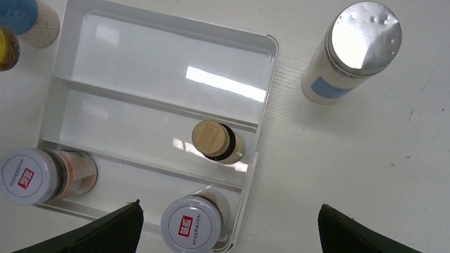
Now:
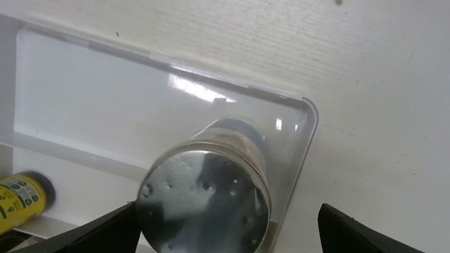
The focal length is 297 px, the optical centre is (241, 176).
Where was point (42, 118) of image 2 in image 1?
[92, 71]
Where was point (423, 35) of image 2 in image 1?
[342, 6]
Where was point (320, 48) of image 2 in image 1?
[279, 17]
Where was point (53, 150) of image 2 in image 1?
[97, 93]
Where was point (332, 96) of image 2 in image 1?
[290, 47]
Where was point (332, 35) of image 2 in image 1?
[286, 9]
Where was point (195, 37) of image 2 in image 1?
[199, 14]
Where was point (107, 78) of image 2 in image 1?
[140, 41]
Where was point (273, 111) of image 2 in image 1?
[251, 57]
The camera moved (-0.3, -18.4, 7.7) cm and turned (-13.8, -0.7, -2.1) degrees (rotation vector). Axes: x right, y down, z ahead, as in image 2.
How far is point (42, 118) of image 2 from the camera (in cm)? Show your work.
Same point in image 1: (92, 71)
Lens distortion: small
Corrected for the turn = (92, 71) rotated by (13.8, 0.7, 2.1) degrees = (83, -24)
Shift in y = -24 - 118 = -142 px
Pixels from centre = -24 - 176 = -200 px
Depth = (focal length · move down - pixels from centre · move ahead) / shift = (297 · (-18.4) - (-200) · 7.7) / (-142) = (-5464.8 - (-1540)) / (-142) = -3924.8 / (-142) = 27.6 cm
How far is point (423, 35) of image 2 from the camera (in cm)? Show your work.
Same point in image 1: (342, 6)
Lens distortion: small
Corrected for the turn = (342, 6) rotated by (13.8, 0.7, 2.1) degrees = (375, -103)
Shift in y = -103 - 35 = -138 px
Pixels from centre = -103 - 176 = -279 px
Depth = (focal length · move down - pixels from centre · move ahead) / shift = (297 · (-18.4) - (-279) · 7.7) / (-138) = (-5464.8 - (-2148.3)) / (-138) = -3316.5 / (-138) = 24.0 cm
